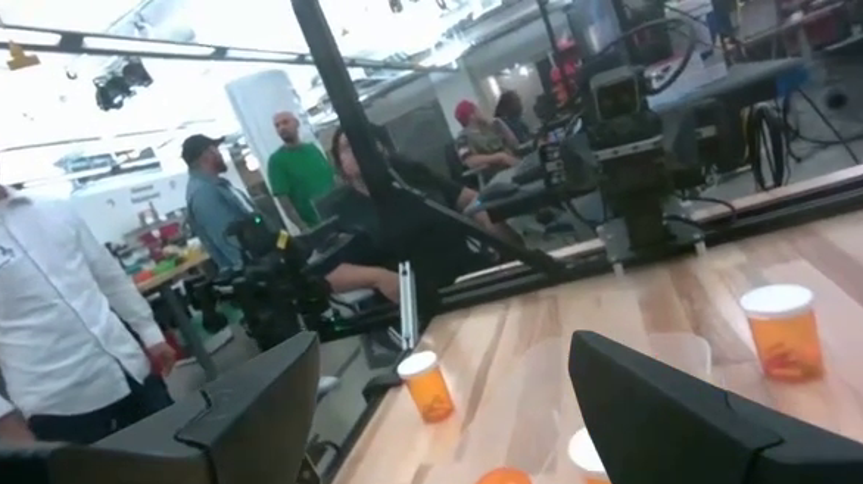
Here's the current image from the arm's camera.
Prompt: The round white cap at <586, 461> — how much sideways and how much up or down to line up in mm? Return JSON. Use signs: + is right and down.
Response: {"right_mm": 97, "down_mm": 147}

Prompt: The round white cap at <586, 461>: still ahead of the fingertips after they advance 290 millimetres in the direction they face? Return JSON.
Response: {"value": false}

